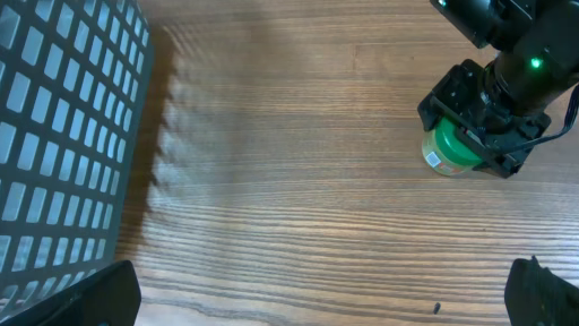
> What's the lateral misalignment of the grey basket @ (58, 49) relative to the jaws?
left 8.2 inches
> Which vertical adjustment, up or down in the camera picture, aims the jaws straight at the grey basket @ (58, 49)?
up
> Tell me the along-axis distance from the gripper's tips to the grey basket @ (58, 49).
8.6 inches
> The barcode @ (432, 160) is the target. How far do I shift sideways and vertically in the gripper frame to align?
right 5.0 inches, then down 5.0 inches
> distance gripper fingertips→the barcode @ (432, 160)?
14.1 inches
